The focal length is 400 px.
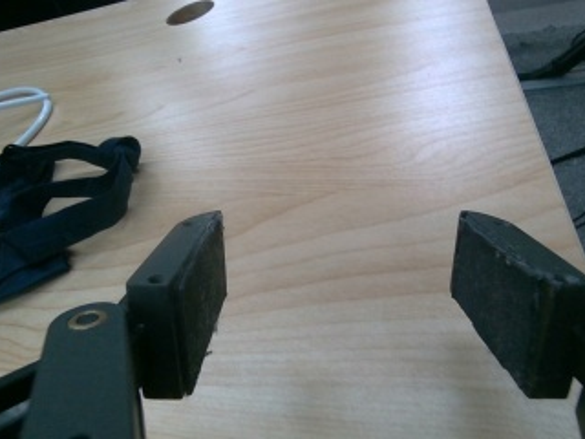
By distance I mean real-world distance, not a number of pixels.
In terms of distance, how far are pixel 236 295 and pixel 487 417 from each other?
95 mm

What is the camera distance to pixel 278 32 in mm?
301

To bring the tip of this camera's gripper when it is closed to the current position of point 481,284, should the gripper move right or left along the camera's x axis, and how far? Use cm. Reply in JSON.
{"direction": "right", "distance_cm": 2.8}

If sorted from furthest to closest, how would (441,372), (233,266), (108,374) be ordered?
(233,266) → (441,372) → (108,374)

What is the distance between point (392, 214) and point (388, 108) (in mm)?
72

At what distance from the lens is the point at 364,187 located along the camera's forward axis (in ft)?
0.576

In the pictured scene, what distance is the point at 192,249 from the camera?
0.084 m

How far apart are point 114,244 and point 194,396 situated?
9.3 centimetres

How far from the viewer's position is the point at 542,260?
7.2 cm

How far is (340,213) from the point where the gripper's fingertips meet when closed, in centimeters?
6.0

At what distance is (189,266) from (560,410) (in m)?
0.106

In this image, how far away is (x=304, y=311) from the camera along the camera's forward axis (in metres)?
0.145

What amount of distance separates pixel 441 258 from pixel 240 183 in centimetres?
10.4

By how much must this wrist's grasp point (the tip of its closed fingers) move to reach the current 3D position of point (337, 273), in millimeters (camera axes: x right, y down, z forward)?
(4, 14, 40)

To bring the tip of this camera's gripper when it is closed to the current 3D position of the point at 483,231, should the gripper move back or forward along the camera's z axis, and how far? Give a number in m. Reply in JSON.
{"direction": "back", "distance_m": 0.025}

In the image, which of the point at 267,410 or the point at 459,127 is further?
the point at 459,127

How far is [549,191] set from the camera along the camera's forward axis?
0.493 ft

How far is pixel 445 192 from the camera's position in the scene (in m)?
0.162

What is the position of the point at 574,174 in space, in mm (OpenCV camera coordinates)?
(696, -110, 945)

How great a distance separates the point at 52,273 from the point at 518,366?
192 mm

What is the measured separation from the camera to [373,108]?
0.210 meters

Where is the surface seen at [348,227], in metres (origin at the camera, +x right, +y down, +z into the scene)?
(0.023, 0.003, 0.164)

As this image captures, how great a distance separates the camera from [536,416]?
105 mm

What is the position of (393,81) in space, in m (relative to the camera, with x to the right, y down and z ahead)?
(0.057, -0.078, 0.221)

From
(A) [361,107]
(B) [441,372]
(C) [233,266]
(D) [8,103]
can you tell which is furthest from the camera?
(D) [8,103]

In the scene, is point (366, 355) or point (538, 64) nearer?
point (366, 355)

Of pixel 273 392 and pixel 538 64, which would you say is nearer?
pixel 273 392
